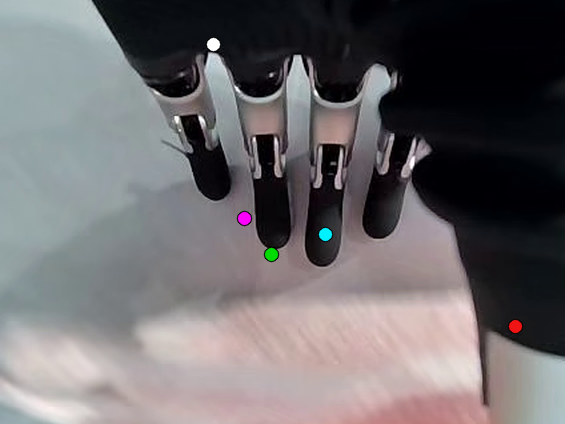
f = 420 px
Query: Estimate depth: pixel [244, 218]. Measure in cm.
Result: 18.0
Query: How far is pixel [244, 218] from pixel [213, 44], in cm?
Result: 10.0
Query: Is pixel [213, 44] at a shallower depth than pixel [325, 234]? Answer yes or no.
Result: Yes.
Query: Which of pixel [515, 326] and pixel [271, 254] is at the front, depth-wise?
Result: pixel [515, 326]
